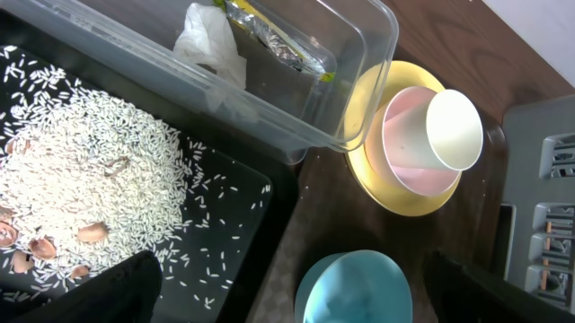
how big is the white cup at (x=436, y=131) lengthwise
Use cm. Leave out the unit.
Answer: 9.4
how far away is the black tray from the camera in this shot
Use cm. Leave out the unit.
Answer: 28.5
What's the grasp width for the white cup at (x=436, y=131), in cm? Leave out the unit.
Answer: 6.6
How far from the camera would you say the pink cup at (x=428, y=182) is, in cm? Leave out the unit.
Answer: 31.1
